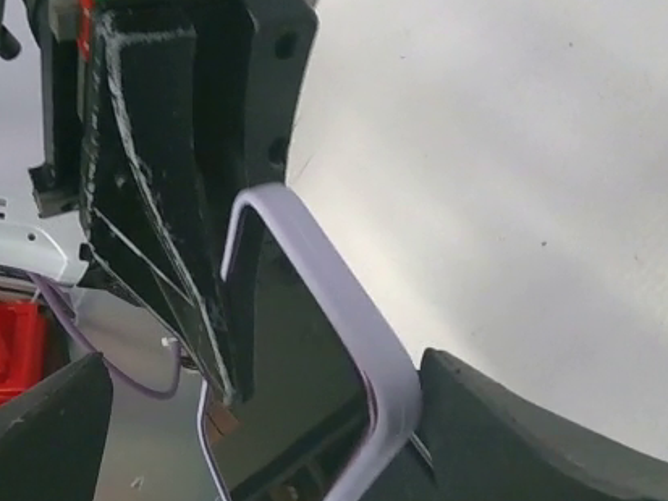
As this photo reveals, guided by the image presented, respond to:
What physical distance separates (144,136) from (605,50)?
298mm

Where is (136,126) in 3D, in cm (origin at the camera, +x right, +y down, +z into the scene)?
(-5.2, -3.2, 16.3)

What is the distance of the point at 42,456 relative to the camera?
0.097 m

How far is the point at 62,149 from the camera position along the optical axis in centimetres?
20.3

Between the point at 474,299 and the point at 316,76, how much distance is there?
268mm

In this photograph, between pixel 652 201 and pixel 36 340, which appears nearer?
pixel 652 201

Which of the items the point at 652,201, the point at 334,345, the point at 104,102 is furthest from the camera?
the point at 652,201

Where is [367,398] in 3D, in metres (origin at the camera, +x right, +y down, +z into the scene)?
(0.007, 0.032, 0.135)

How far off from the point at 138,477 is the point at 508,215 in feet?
1.488

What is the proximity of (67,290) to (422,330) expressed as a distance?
0.615m

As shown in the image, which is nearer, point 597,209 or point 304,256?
point 304,256

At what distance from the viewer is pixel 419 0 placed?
0.488m

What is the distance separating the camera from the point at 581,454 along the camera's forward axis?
87mm

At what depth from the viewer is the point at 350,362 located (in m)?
0.139

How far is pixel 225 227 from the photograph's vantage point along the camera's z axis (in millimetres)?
196

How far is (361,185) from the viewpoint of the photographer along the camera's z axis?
1.599ft

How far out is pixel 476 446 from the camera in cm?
11.0

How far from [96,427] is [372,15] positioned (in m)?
0.463

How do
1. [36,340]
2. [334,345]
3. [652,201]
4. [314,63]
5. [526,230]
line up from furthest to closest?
[36,340] → [314,63] → [526,230] → [652,201] → [334,345]

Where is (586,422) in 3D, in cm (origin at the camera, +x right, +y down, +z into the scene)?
(12.8, 8.8, 32.9)

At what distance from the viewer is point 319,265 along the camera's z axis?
0.479ft

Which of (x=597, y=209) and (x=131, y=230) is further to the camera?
(x=597, y=209)

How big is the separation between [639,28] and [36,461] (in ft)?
1.219
